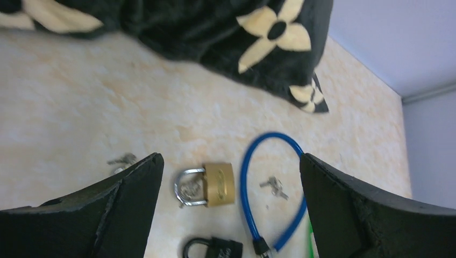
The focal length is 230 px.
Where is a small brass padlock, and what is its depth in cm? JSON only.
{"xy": [219, 191], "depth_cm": 36.4}
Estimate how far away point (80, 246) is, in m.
0.07
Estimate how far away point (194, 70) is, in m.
0.41
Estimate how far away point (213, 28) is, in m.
0.34
